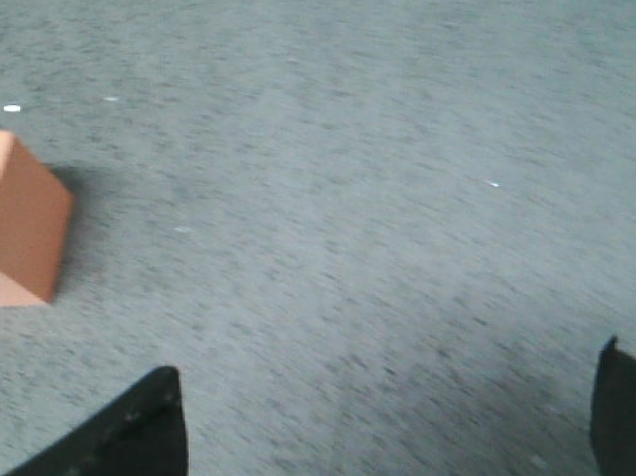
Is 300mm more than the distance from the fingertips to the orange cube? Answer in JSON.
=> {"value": true}
